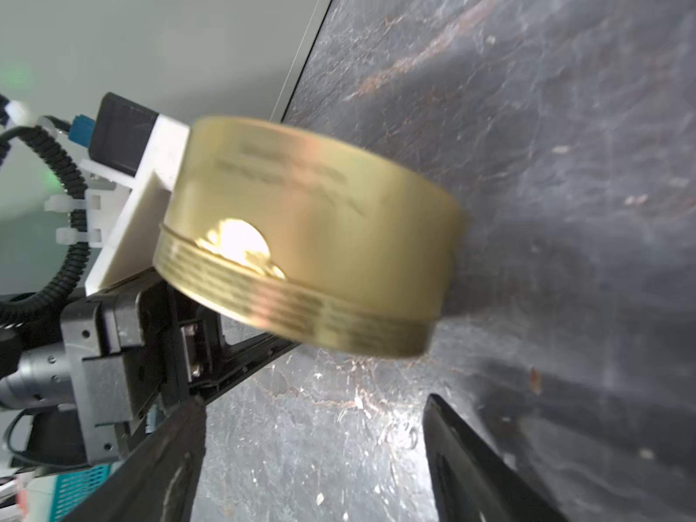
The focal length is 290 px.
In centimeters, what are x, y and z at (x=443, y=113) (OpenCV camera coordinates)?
(4.2, -6.2, 13.5)

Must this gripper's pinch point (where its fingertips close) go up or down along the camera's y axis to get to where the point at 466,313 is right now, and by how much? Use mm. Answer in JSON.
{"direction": "up", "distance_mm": 29}

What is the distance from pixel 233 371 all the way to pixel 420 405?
91 mm

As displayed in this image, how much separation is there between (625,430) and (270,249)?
0.318ft

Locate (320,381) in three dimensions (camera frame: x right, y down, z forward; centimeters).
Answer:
(-1.7, 6.3, 16.8)

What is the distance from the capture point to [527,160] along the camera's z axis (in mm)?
108

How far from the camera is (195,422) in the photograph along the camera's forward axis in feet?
0.270

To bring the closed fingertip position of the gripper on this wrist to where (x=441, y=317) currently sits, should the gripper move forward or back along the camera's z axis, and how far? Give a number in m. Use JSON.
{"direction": "forward", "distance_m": 0.026}

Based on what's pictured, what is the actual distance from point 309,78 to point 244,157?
20.5 centimetres

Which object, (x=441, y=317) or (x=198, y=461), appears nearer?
(x=198, y=461)

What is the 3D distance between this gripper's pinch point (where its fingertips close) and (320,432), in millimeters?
77

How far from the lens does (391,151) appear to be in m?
0.155

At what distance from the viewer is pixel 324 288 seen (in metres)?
0.066

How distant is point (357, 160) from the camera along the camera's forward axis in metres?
0.065

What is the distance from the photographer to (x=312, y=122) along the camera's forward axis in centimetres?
21.9

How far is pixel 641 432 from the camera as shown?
81 millimetres

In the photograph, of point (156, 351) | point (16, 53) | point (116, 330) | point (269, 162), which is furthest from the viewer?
point (16, 53)

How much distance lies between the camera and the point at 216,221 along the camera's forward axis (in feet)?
0.218

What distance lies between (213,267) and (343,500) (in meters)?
0.133

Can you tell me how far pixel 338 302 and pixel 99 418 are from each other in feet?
0.377

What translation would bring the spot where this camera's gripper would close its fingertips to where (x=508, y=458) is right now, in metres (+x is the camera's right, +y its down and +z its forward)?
(0.061, 0.010, 0.004)

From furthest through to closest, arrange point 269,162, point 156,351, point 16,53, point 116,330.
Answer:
point 16,53, point 156,351, point 116,330, point 269,162

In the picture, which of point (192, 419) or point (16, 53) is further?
point (16, 53)

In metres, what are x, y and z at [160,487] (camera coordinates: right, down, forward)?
(-0.043, 0.048, 0.064)

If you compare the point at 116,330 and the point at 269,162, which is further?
the point at 116,330

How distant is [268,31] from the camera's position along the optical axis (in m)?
0.214
